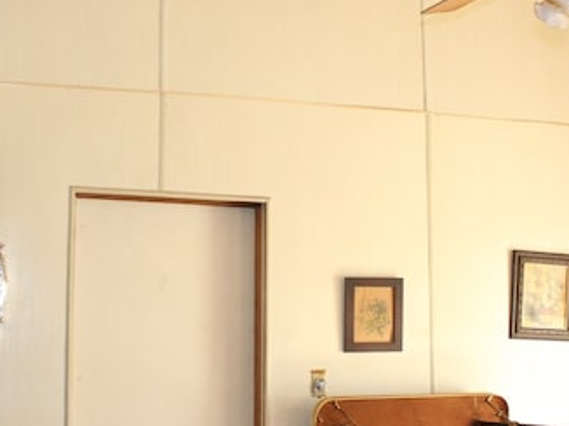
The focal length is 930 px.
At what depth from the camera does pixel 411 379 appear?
4.26 meters

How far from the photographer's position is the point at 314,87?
4.24 meters

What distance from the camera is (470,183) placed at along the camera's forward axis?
14.6 ft

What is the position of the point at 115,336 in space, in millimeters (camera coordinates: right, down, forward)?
(-719, 527, 3953)

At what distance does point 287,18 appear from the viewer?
4237 mm

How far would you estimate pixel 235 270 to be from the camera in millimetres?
4170

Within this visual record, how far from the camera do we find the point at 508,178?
14.8 feet

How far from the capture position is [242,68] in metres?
4.13

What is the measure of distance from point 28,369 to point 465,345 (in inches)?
78.1

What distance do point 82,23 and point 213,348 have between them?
4.95 feet

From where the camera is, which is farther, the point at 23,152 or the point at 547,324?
the point at 547,324

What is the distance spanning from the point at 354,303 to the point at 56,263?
132cm

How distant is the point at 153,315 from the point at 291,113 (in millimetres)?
1087

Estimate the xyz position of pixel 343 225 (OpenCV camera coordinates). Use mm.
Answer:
(269, 56, 4221)

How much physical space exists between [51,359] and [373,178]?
1.64 m

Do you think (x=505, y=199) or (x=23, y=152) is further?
(x=505, y=199)

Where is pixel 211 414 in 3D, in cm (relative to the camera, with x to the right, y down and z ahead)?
(-32, 89, 408)

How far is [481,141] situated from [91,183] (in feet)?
6.16

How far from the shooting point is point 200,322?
4094mm

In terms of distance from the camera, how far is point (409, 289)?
4.29m
